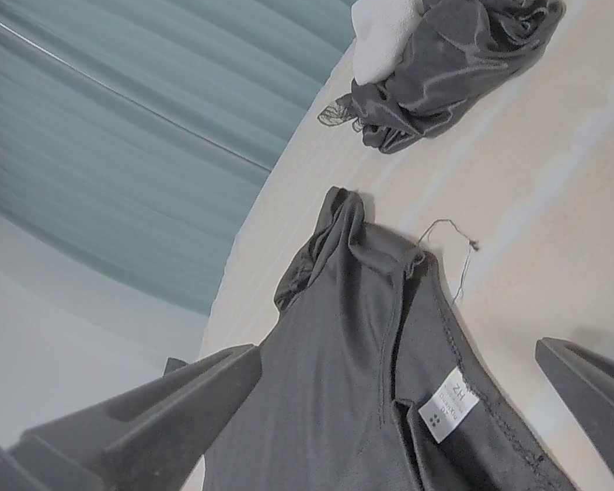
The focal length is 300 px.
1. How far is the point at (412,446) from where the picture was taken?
122 mm.
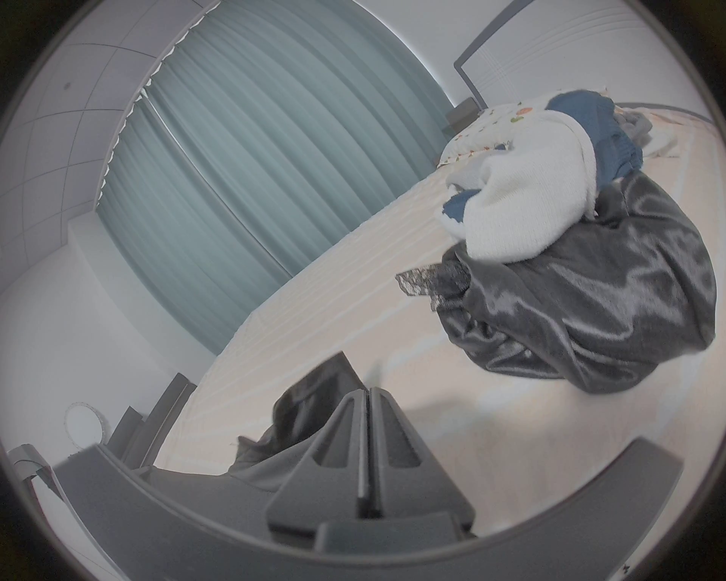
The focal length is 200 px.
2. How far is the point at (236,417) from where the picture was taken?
304 mm.
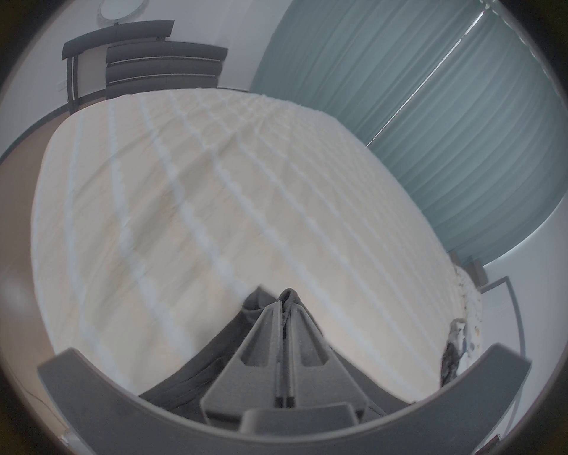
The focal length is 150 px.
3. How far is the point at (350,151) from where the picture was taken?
630 mm.
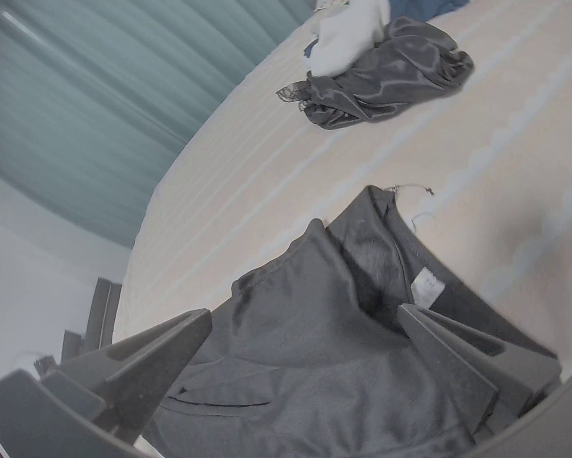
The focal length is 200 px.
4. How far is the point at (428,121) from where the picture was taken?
160 mm.
